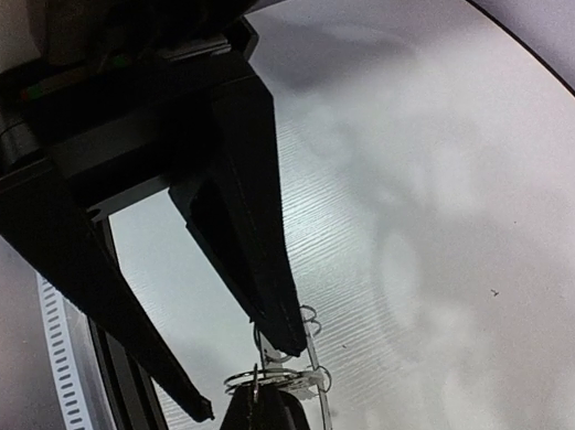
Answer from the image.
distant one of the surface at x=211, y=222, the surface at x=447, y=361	the surface at x=447, y=361
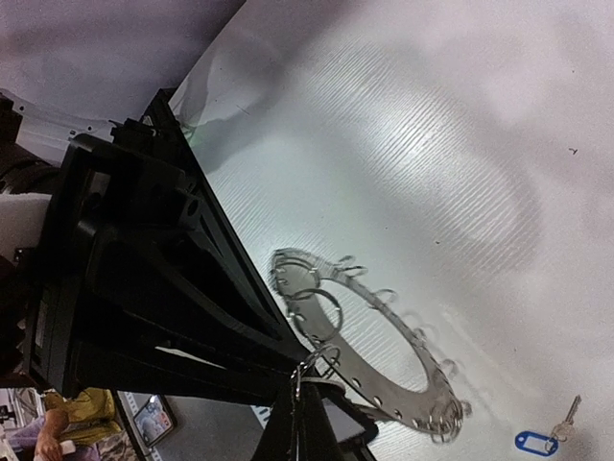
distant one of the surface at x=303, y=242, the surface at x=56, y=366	the surface at x=303, y=242
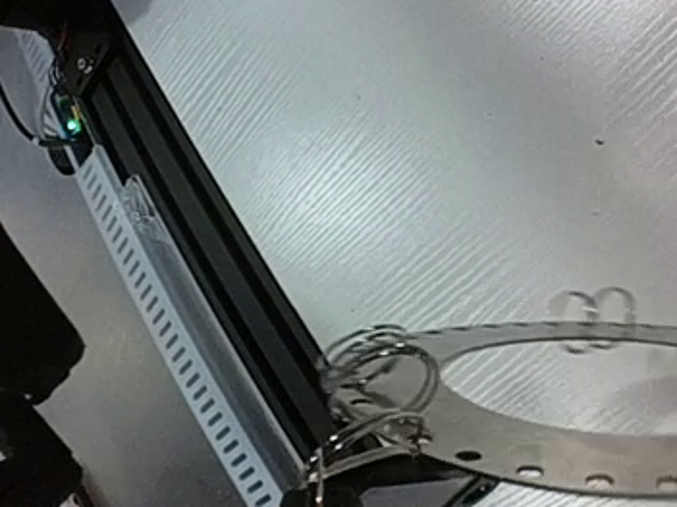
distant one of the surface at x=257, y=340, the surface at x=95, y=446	the surface at x=95, y=446
